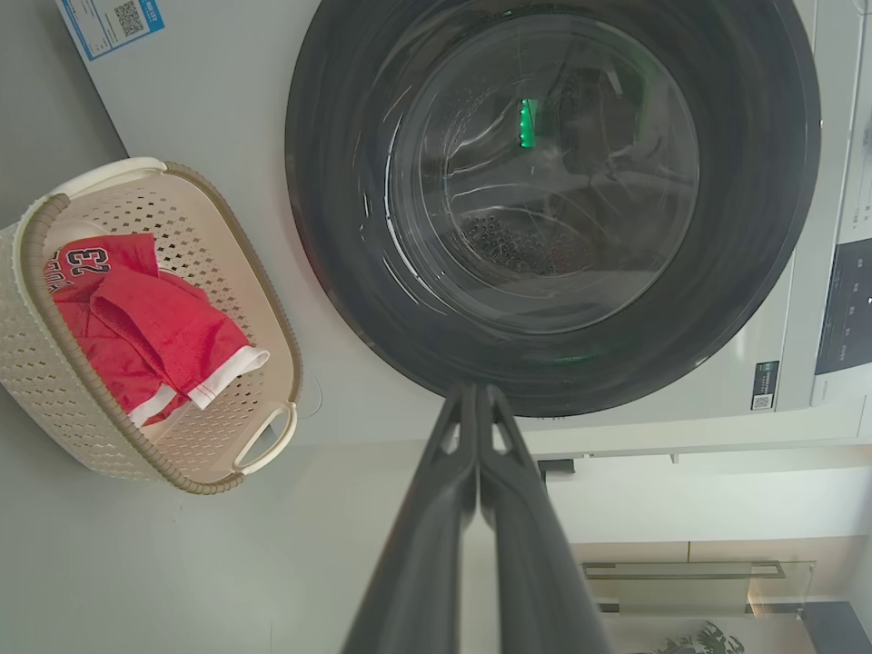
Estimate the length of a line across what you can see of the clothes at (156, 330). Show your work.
True size ≈ 18.1 cm
Endpoints: (88, 237), (210, 402)
Size in pixels = √((210 − 88)² + (402 − 237)²) = 205 px
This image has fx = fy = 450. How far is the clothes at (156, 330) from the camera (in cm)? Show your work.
Distance = focal length × true size ÷ size in pixels = 450 × 18.1 ÷ 205 = 39.7 cm
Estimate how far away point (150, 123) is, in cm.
44.0
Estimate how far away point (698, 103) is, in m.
0.39
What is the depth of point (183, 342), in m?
0.40
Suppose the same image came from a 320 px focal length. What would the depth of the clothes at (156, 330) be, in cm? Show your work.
Distance = focal length × true size ÷ size in pixels = 320 × 18.1 ÷ 205 = 28.3 cm
